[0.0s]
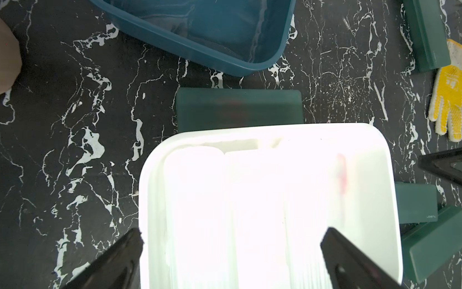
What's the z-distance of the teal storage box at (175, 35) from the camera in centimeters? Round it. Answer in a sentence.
The teal storage box at (175, 35) sits 20 cm from the camera.

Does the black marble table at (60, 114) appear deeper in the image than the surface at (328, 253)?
yes

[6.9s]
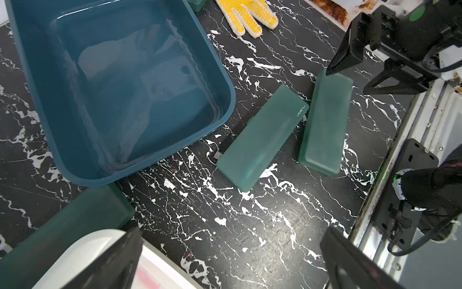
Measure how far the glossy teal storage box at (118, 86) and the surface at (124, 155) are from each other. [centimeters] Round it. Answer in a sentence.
The actual distance between the glossy teal storage box at (118, 86) and the surface at (124, 155) is close to 12 cm.

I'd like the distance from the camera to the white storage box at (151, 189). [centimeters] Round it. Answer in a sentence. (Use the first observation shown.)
The white storage box at (151, 189) is at a depth of 19 cm.

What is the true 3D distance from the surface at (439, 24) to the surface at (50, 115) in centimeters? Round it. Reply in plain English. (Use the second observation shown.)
Straight-line distance, the surface at (439, 24) to the surface at (50, 115): 46 cm.

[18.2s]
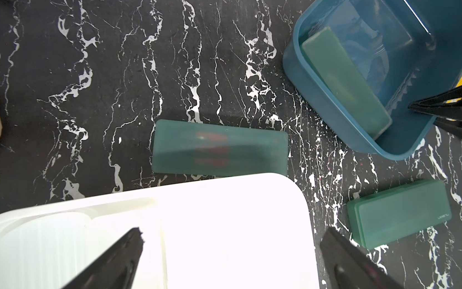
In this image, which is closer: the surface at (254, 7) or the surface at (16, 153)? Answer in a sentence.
Looking at the surface at (254, 7) and the surface at (16, 153), the camera sits closer to the surface at (16, 153).

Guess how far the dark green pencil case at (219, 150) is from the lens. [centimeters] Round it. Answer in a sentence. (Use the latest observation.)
The range from the camera to the dark green pencil case at (219, 150) is 27 cm.

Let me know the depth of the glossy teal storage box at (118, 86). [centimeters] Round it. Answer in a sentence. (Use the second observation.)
The estimated depth of the glossy teal storage box at (118, 86) from the camera is 33 cm.

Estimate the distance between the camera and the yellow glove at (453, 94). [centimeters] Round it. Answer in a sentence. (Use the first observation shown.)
The camera sees the yellow glove at (453, 94) at a depth of 44 cm.

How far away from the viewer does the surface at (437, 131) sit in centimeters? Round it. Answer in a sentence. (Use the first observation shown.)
The estimated depth of the surface at (437, 131) from the camera is 42 cm.

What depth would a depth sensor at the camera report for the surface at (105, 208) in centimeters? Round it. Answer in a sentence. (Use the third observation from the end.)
Measured from the camera, the surface at (105, 208) is 24 cm away.

